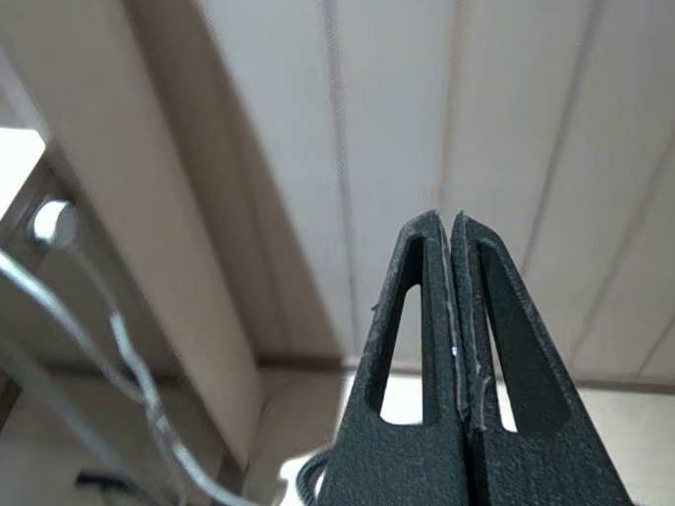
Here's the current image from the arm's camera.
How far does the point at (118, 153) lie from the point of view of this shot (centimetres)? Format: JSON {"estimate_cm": 62.8}
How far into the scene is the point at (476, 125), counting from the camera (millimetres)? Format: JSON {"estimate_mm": 731}
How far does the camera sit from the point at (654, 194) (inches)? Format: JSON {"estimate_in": 30.1}
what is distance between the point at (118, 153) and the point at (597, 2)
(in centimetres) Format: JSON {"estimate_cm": 47.4}
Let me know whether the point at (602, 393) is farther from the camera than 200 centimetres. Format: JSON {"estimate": false}
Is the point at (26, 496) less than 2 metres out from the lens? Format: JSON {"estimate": true}
